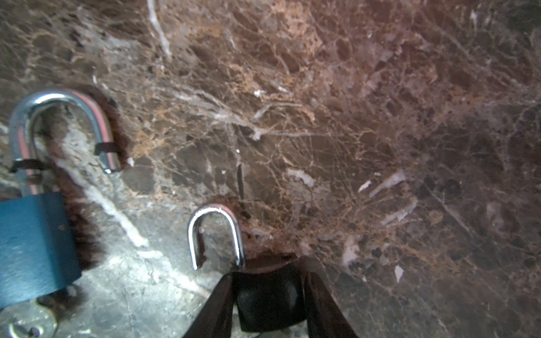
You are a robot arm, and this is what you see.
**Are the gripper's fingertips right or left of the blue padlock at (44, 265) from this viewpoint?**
right

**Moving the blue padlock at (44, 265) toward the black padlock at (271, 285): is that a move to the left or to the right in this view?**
right

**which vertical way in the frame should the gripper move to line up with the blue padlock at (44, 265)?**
up

